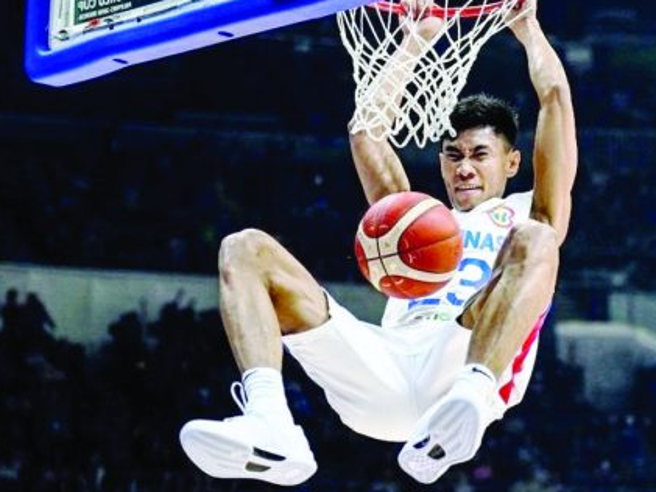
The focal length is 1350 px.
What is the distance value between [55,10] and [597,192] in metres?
7.37

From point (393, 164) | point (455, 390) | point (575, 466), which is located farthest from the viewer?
point (575, 466)

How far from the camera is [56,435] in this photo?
10516 mm

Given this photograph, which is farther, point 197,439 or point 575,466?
point 575,466

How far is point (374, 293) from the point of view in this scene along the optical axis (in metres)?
11.5

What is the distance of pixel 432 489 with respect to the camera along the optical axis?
414 inches

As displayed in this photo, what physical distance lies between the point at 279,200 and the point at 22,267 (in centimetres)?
220

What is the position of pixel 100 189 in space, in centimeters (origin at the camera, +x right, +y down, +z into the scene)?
(-193, -48, 1139)

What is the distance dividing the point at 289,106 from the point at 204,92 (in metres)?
0.74

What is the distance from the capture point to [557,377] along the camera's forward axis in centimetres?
1111

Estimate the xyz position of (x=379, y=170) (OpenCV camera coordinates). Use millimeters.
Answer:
(207, -305, 5433)

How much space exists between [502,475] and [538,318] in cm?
662

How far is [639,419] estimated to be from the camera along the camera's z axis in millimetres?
11010

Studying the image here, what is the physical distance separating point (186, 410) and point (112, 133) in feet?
8.13

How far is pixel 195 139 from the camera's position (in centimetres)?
1158

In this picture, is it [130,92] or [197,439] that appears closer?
[197,439]

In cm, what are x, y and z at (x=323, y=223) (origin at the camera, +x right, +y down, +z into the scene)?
(-4, -19, 1138)

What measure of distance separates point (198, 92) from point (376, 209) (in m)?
7.17

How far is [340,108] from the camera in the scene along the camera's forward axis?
11606 millimetres

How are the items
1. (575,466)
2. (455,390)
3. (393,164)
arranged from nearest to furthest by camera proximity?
(455,390), (393,164), (575,466)

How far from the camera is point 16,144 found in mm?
11335

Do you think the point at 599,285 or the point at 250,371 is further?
the point at 599,285

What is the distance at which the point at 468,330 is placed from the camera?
4506mm
